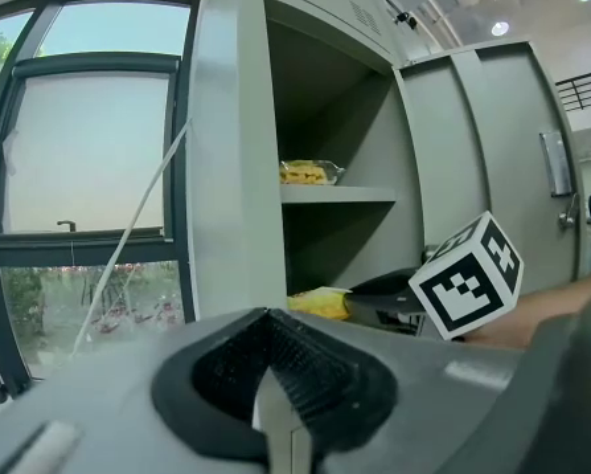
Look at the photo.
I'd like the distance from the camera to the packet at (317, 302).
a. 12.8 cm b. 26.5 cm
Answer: b. 26.5 cm
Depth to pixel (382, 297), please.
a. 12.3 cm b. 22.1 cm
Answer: b. 22.1 cm
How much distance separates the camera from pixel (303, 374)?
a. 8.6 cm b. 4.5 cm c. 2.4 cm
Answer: a. 8.6 cm
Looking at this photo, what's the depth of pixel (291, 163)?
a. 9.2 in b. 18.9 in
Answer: a. 9.2 in
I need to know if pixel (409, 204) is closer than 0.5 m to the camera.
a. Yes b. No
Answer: a. Yes
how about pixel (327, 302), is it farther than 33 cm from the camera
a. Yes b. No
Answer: b. No
